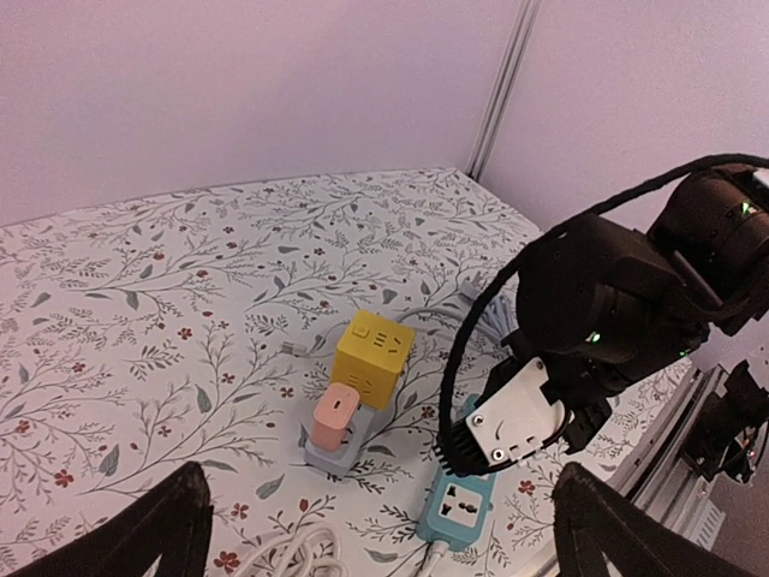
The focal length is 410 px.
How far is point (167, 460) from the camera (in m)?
0.30
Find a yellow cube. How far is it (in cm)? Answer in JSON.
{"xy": [375, 345], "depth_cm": 35.4}
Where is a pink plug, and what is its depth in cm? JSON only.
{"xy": [338, 405], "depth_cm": 31.9}
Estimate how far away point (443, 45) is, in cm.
73.1
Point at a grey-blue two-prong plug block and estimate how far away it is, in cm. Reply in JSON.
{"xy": [338, 462], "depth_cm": 32.1}
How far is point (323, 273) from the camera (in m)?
0.56
